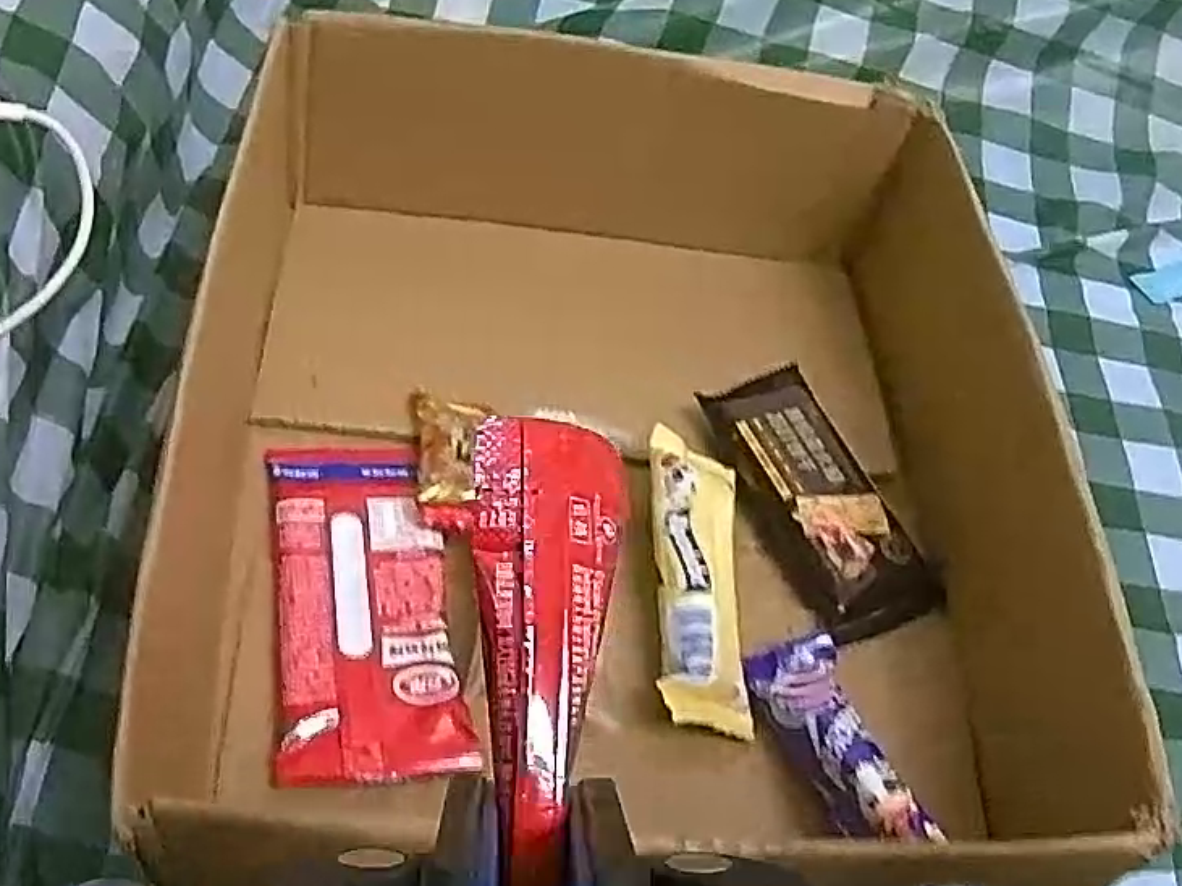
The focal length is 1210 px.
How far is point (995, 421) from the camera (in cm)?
40.4
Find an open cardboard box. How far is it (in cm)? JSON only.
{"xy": [992, 468], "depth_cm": 40.4}
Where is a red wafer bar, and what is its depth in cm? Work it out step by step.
Position in the image: (361, 613)
Opposite edges: (277, 618), (443, 614)
Span in pixels = √((443 - 277)² + (618 - 614)²) = 166 px
Actual span ≈ 5.4 cm
Distance from the camera = focal length × actual span / span in pixels = 1210 × 5.4 / 166 = 39.4 cm
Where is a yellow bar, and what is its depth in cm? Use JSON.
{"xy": [699, 605], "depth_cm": 39.2}
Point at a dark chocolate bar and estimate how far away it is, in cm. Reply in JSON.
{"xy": [814, 500], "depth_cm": 43.5}
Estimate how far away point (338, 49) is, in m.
0.451
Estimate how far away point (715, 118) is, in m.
0.480
